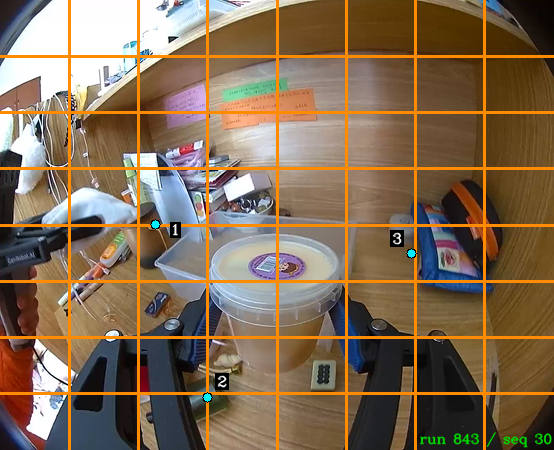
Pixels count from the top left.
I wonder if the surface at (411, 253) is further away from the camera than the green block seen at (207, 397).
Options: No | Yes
Yes
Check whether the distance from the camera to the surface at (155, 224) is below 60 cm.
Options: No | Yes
Yes
